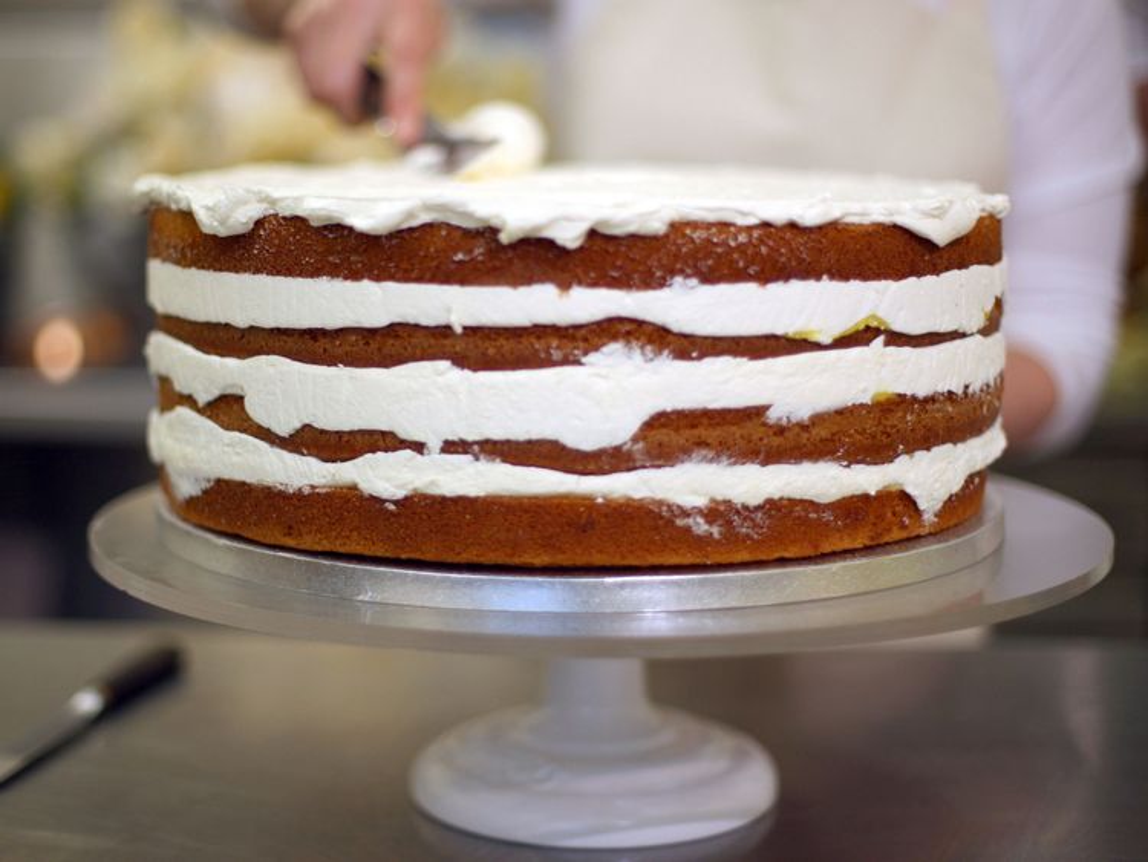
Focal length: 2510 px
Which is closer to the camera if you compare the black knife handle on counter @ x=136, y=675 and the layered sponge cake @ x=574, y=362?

The layered sponge cake

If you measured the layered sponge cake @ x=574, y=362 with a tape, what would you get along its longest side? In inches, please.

9.7 inches

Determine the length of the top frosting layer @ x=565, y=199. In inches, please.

10.1 inches

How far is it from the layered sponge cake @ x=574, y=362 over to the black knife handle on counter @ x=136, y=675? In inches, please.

11.8 inches

